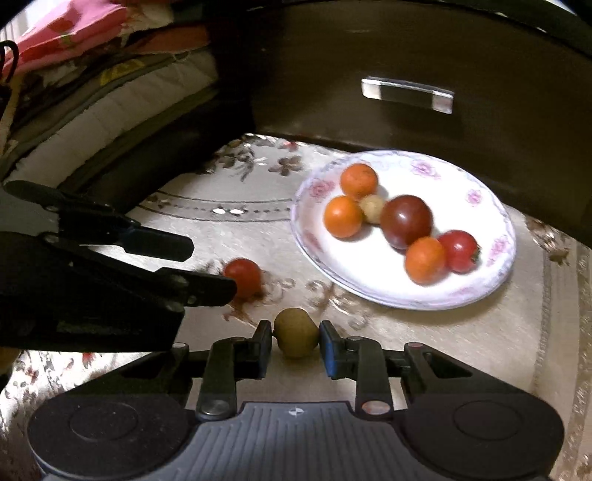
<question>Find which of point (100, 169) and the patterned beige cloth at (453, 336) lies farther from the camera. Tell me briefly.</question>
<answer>point (100, 169)</answer>
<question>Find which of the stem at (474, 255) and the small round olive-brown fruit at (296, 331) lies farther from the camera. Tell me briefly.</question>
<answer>the stem</answer>
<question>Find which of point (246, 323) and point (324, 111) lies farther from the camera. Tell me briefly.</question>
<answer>point (324, 111)</answer>
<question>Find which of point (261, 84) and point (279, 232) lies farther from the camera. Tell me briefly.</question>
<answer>point (261, 84)</answer>
